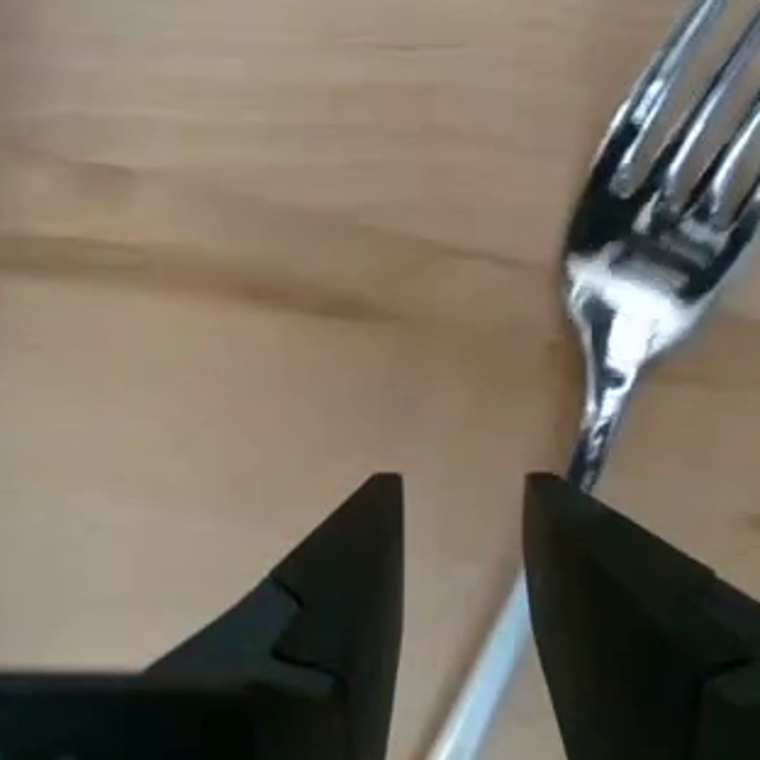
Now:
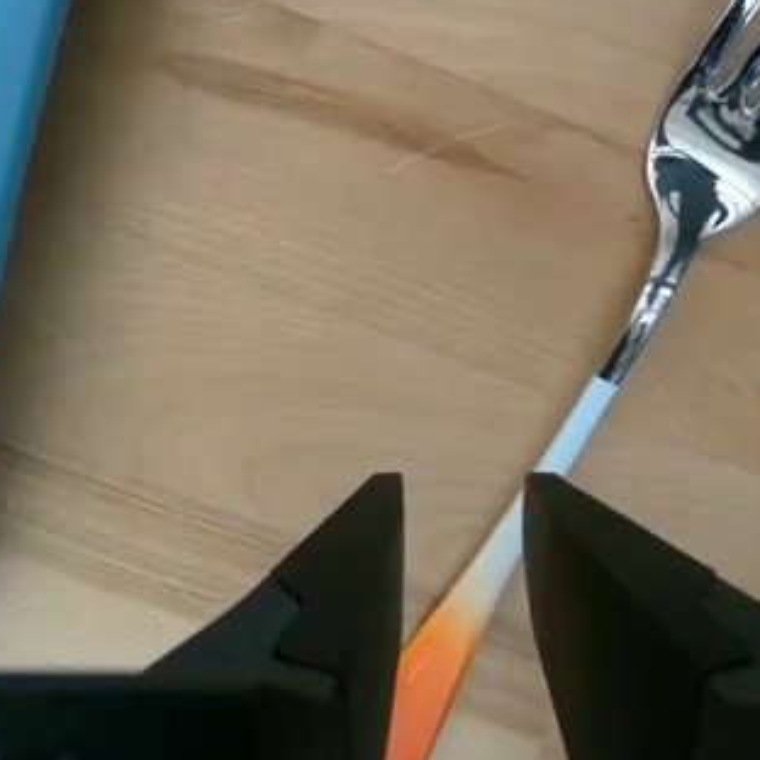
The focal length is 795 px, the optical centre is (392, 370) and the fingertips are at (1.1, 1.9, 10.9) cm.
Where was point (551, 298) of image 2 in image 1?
[476, 451]
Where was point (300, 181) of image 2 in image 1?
[148, 362]
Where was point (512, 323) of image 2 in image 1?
[431, 485]
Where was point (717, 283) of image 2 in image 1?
[667, 406]
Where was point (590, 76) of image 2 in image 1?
[480, 191]
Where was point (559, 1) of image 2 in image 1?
[426, 108]
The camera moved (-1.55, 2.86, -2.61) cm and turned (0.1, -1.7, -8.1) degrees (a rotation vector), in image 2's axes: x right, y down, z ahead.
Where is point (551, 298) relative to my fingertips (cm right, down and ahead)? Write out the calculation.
Match in image 1: (476, 451)
Lens distortion: small
Without the rotation = (476, 451) rotated by (-0.1, 1.7, 8.1) degrees = (487, 465)
Shift in y = 465 - 298 = 167 px
Pixels from centre = 465 - 370 = 95 px
Depth = (focal length * move down - pixels from centre * move ahead) / shift = (795 * 2.86 - 95 * (-2.61)) / 167 = (2273.7 - (-247.95)) / 167 = 2521.65 / 167 = 15.1 cm
Right of the camera = (x - centre x) * depth / focal length = (551 - 392) * 15.1 / 795 = 3.0 cm
Down from the camera = (y - centre y) * depth / focal length = (298 - 370) * 15.1 / 795 = -1.4 cm
Offset = (right, down, depth) - fingertips = (3.0, -1.4, 15.1) - (1.1, 1.9, 10.9) = (1.9, -3.3, 4.2) cm
Between the fingers? no
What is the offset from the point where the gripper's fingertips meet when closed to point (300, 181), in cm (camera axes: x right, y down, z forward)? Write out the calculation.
Match in image 1: (148, 362)
Lens distortion: small
Without the rotation = (148, 362) rotated by (-0.1, 1.7, 8.1) degrees = (177, 331)
Shift in y = 331 - 181 = 150 px
Pixels from centre = 331 - 370 = -39 px
Depth = (focal length * move down - pixels from centre * move ahead) / shift = (795 * 2.86 - (-39) * (-2.61)) / 150 = (2273.7 - 101.79) / 150 = 2171.91 / 150 = 14.5 cm
Right of the camera = (x - centre x) * depth / focal length = (300 - 392) * 14.5 / 795 = -1.7 cm
Down from the camera = (y - centre y) * depth / focal length = (181 - 370) * 14.5 / 795 = -3.4 cm
Offset = (right, down, depth) - fingertips = (-1.7, -3.4, 14.5) - (1.1, 1.9, 10.9) = (-2.8, -5.3, 3.6) cm
Between the fingers? no
